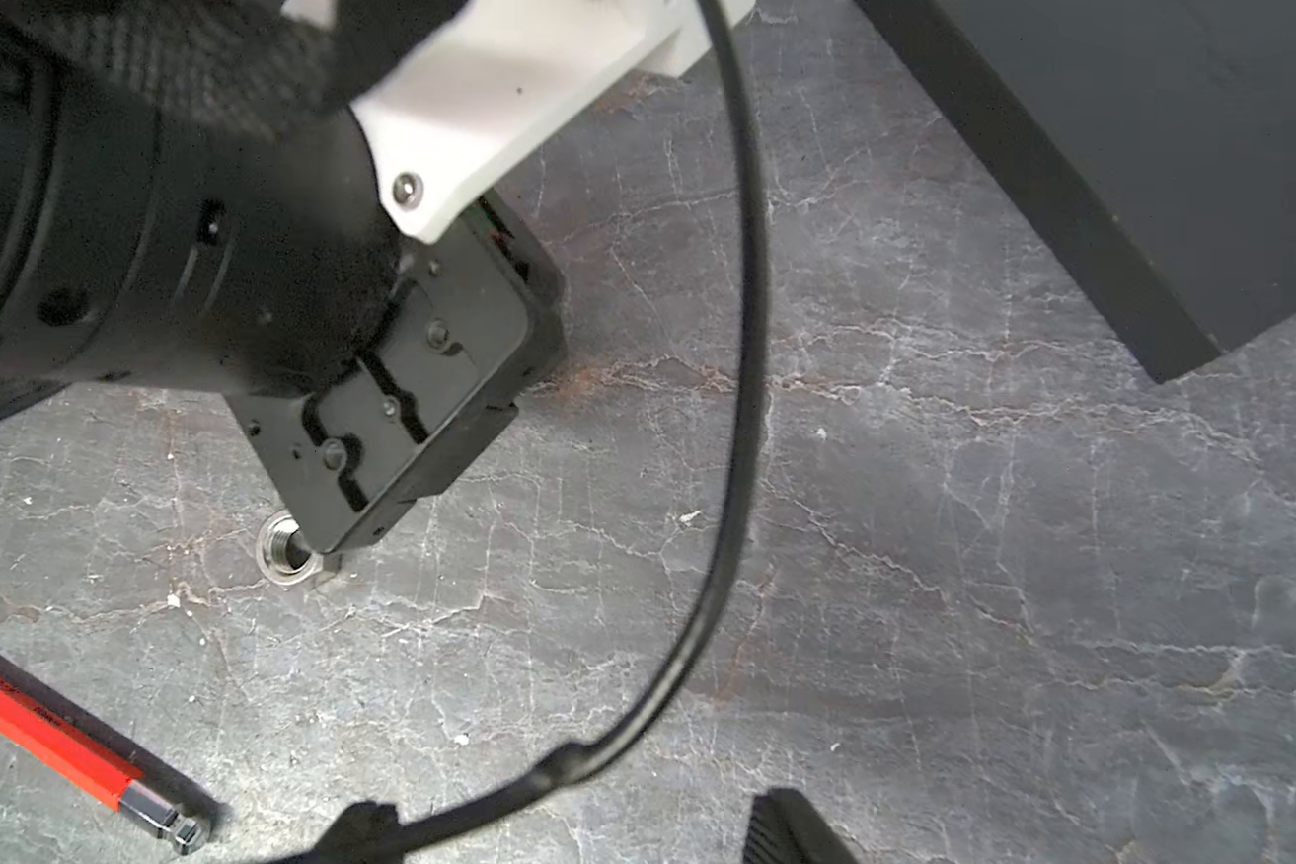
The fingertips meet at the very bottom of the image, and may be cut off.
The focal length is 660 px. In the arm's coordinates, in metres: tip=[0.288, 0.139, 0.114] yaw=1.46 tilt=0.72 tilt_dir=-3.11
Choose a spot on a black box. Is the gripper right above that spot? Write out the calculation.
Black box: pixel (1229, 123)
Where the gripper would land: (623, 753)
Gap right in the image ~ 0.173 m
Gap up in the image ~ 0.161 m
Image right, in the arm's axes = (cos(yaw), sin(yaw)) = (cos(1.46), sin(1.46)) = (0.111, 0.994)
Image up, in the arm's axes = (-sin(yaw), cos(yaw)) = (-0.994, 0.111)
Move = gap right * image right + gap up * image up = 0.173 * (0.111, 0.994) + 0.161 * (-0.994, 0.111) = (-0.141, 0.190) m
Target = tip + move = (0.288, 0.139) + (-0.141, 0.190) = (0.147, 0.329) m
Length of the move = sqrt((-0.141)**2 + 0.190**2) = 0.237 m
Lined up (within 0.02 m)? 0.237 >= 0.02, so no
